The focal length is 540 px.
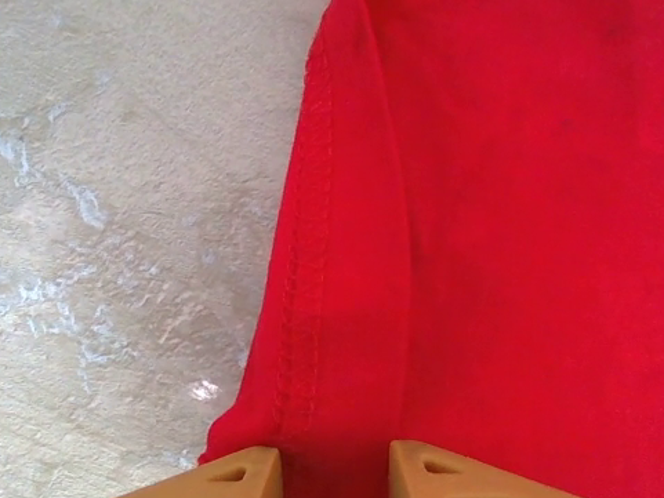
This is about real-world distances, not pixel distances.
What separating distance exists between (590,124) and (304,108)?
54mm

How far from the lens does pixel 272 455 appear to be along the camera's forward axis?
0.277 feet

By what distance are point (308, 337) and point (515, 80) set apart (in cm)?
6.2

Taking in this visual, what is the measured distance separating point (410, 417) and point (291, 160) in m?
0.054

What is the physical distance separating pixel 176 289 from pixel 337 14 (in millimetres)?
62

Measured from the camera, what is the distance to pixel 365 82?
10.1 centimetres

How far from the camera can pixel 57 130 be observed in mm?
114

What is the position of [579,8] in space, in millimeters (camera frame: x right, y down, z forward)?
(46, -45, 102)

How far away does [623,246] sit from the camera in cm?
10.3

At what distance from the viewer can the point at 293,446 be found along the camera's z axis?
0.293ft

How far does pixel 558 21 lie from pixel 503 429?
0.258 ft

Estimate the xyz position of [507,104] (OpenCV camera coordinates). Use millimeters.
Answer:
(33, -27, 104)

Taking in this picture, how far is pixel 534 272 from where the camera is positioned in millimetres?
103

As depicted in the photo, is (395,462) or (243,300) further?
(243,300)

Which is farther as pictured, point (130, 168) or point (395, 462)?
point (130, 168)

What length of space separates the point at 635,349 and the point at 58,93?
0.128 m

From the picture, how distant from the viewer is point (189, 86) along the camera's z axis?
0.358 feet

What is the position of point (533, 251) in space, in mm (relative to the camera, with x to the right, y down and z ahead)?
(39, 1, 103)

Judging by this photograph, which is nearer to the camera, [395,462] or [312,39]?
[395,462]

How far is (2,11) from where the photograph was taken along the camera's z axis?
0.114 m

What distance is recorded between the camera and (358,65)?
0.101 meters
